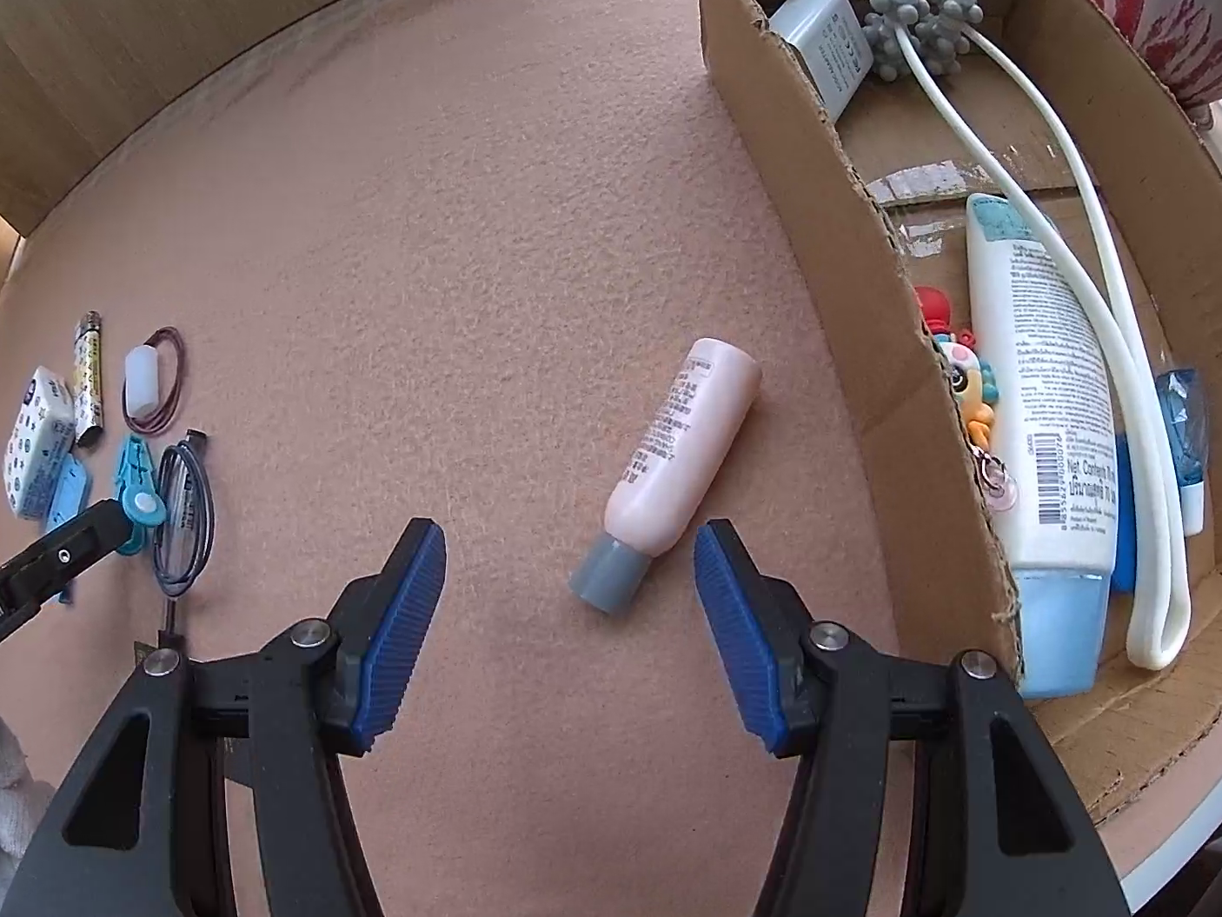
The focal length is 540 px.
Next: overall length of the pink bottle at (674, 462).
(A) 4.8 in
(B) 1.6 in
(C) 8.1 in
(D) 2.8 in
D
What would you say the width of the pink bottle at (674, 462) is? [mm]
20 mm.
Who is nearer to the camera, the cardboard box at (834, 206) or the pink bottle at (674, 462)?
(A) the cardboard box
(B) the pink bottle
A
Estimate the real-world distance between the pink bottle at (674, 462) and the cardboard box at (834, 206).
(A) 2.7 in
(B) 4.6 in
A
